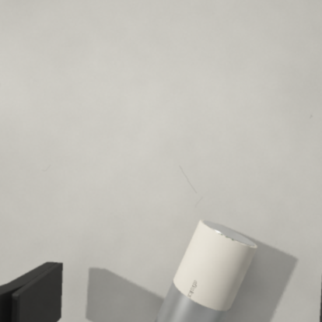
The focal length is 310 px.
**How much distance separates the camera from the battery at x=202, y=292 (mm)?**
114

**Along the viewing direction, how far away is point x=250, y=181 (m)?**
0.139

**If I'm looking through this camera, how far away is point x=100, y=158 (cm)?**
14.7

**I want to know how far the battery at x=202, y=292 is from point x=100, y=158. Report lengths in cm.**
7.4

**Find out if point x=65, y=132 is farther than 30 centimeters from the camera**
no

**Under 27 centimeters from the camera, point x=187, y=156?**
yes

